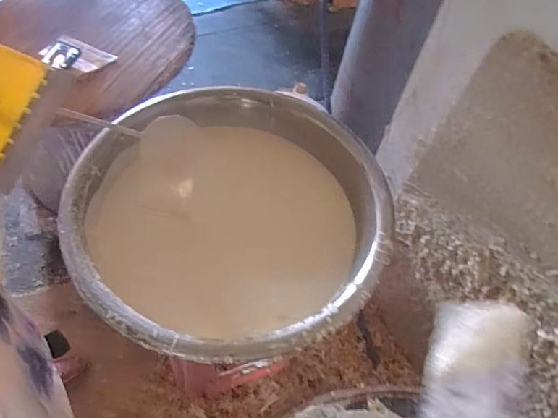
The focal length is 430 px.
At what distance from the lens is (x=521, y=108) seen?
76.3 centimetres

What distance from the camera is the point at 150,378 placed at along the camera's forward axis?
1190 millimetres

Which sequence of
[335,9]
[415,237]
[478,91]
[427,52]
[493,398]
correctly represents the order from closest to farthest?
[493,398] < [478,91] < [427,52] < [415,237] < [335,9]

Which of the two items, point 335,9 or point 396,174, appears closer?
point 396,174

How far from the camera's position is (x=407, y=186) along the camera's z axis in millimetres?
1127

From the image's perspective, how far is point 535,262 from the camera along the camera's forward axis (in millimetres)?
821

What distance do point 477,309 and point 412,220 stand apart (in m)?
0.50

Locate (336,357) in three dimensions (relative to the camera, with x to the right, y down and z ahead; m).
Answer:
(0.164, 0.441, 1.300)

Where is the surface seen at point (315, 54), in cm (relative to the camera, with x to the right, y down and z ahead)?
(15.4, -69.4, 199.2)

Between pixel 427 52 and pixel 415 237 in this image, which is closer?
pixel 427 52

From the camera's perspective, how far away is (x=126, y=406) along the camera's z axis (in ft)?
3.80

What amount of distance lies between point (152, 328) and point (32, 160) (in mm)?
734

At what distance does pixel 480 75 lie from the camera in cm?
83.9

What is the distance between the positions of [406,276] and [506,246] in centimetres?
35.5

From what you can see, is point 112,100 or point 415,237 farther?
point 415,237

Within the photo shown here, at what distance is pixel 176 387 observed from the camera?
1179 mm

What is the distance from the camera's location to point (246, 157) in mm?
990

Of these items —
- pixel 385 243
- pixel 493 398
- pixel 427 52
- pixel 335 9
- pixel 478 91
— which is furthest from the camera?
pixel 335 9

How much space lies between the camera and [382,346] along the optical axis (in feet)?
4.45

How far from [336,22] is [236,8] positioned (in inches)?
20.19

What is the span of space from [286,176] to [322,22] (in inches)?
55.99

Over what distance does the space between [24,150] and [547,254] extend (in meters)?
1.17

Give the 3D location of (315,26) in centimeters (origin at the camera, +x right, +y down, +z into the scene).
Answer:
(16.6, -86.8, 211.0)
